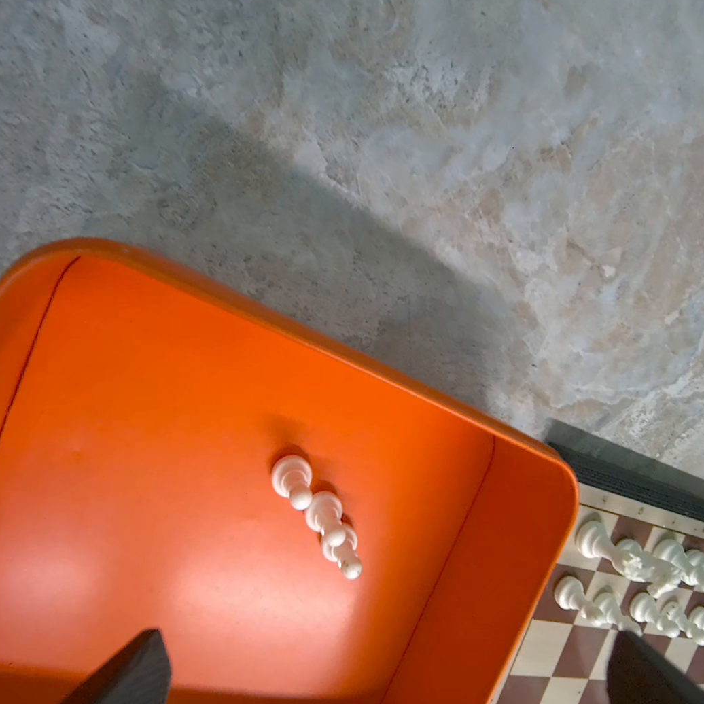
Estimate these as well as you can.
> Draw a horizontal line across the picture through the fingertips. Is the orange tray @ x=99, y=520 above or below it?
Above
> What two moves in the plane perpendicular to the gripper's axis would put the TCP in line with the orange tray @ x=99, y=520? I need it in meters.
Left 0.100 m, down 0.024 m
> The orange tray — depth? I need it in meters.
0.162 m
